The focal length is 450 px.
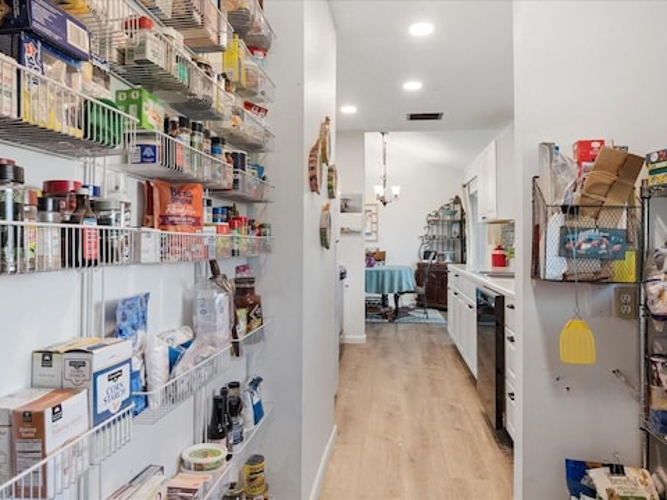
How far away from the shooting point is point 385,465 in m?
2.65

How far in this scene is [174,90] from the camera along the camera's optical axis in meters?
1.19

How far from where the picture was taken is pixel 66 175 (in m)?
0.90

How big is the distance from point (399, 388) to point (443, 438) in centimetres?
100

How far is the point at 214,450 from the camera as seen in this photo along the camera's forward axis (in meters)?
1.43

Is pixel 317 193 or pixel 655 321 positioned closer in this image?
pixel 655 321

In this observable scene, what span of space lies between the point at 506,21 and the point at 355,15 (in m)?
0.96

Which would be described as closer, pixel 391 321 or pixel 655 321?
pixel 655 321

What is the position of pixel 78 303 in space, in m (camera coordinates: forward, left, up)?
(0.95, 0.53, -0.11)

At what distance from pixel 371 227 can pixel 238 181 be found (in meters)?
7.88

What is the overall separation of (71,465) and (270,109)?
1520 millimetres

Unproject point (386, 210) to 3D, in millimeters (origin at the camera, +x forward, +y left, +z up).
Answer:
(9418, -1114, 823)

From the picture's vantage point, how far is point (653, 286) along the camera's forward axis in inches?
64.3

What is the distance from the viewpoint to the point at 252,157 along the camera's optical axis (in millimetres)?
1908

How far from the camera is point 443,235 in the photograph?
8930mm

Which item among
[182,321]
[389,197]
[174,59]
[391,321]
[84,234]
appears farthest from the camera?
[389,197]

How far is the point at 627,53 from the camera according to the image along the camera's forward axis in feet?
5.94

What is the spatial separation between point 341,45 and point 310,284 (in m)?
1.99

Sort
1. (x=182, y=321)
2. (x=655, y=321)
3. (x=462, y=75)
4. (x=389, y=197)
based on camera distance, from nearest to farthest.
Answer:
1. (x=182, y=321)
2. (x=655, y=321)
3. (x=462, y=75)
4. (x=389, y=197)

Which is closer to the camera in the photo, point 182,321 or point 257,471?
point 182,321

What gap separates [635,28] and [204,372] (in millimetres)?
2064

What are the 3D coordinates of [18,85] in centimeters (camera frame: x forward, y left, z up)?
(63, 43, 23)

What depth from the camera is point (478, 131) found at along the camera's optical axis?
598 cm
